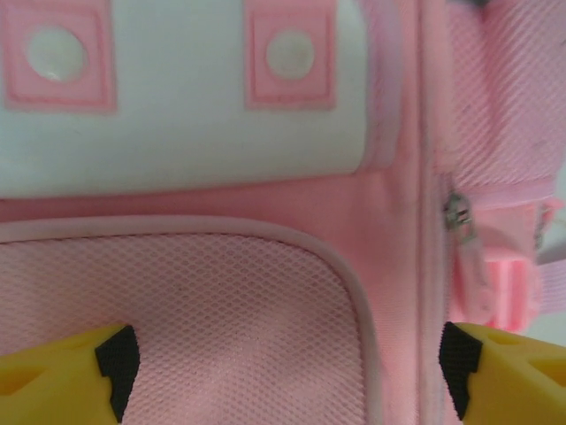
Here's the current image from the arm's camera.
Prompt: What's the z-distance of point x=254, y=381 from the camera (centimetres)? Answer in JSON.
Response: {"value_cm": 10.3}

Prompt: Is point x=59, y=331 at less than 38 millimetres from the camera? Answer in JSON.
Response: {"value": false}

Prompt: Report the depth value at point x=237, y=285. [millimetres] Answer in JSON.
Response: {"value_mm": 100}

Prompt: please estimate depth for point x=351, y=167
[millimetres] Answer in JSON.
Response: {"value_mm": 107}

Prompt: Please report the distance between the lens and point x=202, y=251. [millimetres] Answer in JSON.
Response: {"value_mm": 97}

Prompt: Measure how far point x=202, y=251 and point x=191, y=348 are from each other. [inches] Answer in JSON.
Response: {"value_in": 1.1}

